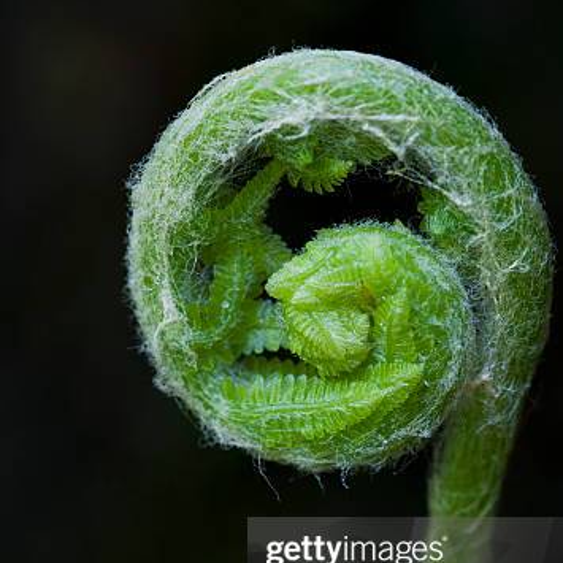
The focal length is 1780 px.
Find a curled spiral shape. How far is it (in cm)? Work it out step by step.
Position in the image: (351, 283)
Edge pixels: (148, 159), (528, 375)
Span in the image = √((528 − 148)² + (375 − 159)²) = 437 px
Actual span ≈ 3.5 cm
Distance = focal length × actual span ÷ span in the image = 1780 × 3.5 ÷ 437 = 14.3 cm
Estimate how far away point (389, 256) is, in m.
0.141
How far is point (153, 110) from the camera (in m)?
0.204
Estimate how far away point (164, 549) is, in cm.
21.0
